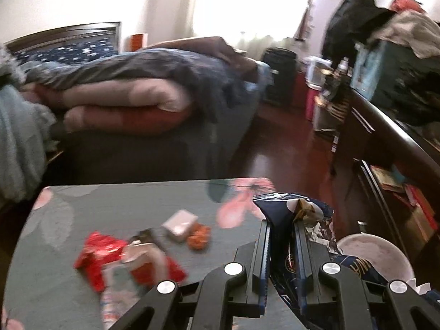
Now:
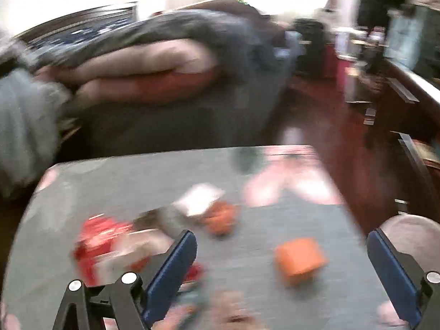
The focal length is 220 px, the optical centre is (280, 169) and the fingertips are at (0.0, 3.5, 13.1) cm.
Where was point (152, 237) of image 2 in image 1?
[151, 248]
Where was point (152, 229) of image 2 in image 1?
[150, 243]
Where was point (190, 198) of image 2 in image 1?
[173, 221]
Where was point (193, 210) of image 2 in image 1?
[176, 230]
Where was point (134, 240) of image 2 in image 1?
[137, 250]
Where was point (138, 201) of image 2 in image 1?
[129, 222]
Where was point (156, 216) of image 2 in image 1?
[149, 234]
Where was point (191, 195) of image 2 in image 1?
[174, 218]
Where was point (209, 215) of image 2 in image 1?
[189, 234]
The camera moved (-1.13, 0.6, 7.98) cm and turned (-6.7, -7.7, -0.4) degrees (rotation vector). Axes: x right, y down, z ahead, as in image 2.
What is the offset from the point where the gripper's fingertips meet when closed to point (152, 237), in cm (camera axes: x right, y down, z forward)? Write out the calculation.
In image 1: (151, 248)
Lens distortion: too large to triangulate
Estimated depth ≈ 16.2 cm
Right of the camera ≈ -11.2 cm
Down from the camera ≈ 5.9 cm
Offset = (right, down, depth) - fingertips = (-11.2, 5.9, 16.2) - (0.0, 3.5, 13.1) = (-11.2, 2.4, 3.1) cm
Between the fingers? no
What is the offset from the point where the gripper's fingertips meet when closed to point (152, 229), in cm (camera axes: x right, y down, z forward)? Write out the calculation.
In image 1: (150, 243)
Lens distortion: too large to triangulate
Estimated depth ≈ 21.0 cm
Right of the camera ≈ -14.3 cm
Down from the camera ≈ 6.7 cm
Offset = (right, down, depth) - fingertips = (-14.3, 6.7, 21.0) - (0.0, 3.5, 13.1) = (-14.3, 3.2, 7.9) cm
Between the fingers? no
